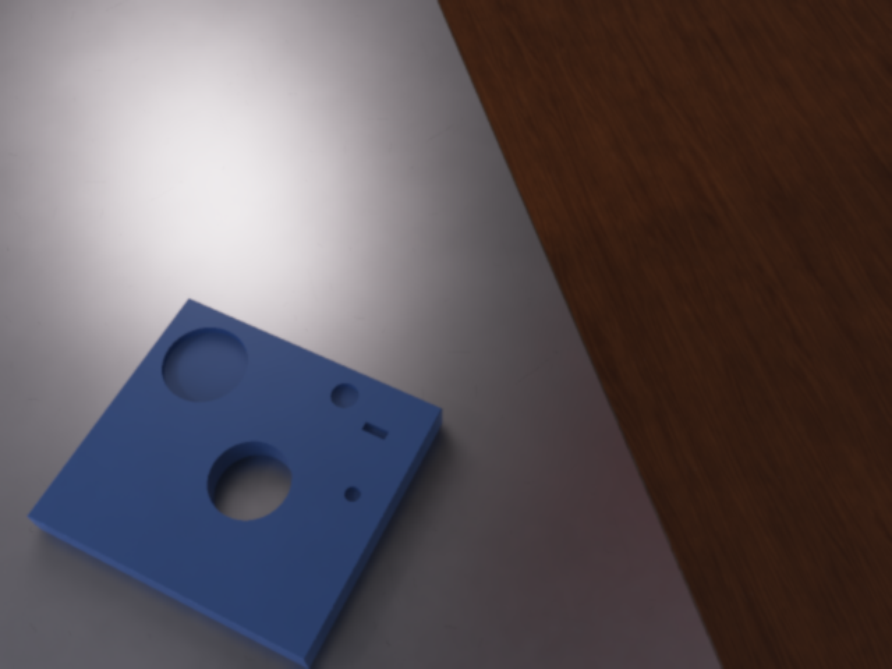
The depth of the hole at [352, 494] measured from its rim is 3 mm.
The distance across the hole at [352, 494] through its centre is 8 mm.
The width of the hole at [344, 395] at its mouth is 15 mm.
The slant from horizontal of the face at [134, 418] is 0°.
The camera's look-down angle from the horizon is 59°.
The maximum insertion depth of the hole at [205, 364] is 5 mm.
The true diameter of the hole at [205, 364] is 48 mm.
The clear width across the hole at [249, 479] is 44 mm.
